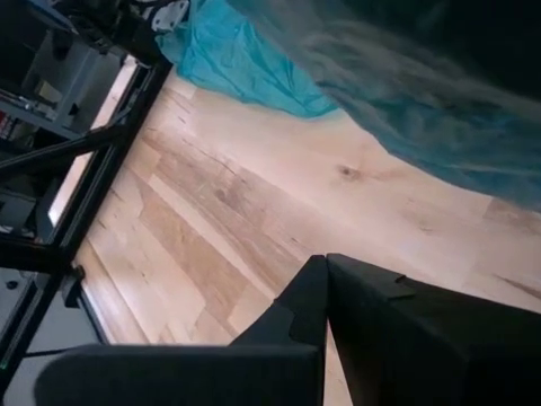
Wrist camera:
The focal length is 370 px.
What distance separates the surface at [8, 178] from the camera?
Depth: 49.7 centimeters.
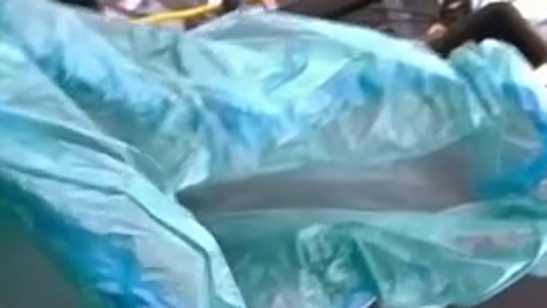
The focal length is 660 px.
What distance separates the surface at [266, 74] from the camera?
Depth: 18.8 centimeters.
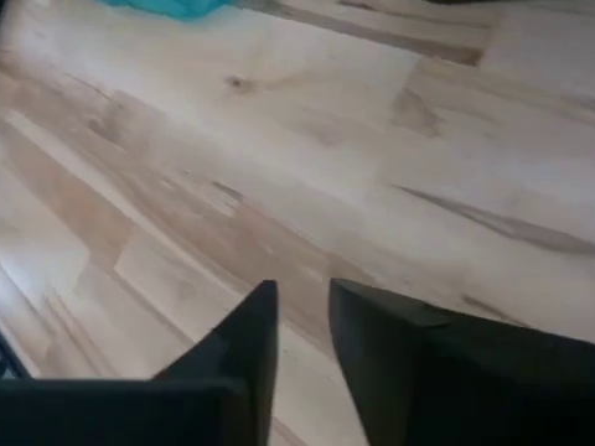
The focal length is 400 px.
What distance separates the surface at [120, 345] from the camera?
Depth: 30.1 centimeters.
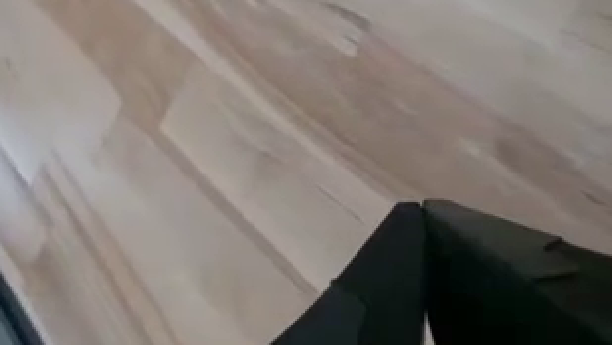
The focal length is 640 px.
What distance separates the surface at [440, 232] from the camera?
Depth: 9.4 centimeters.
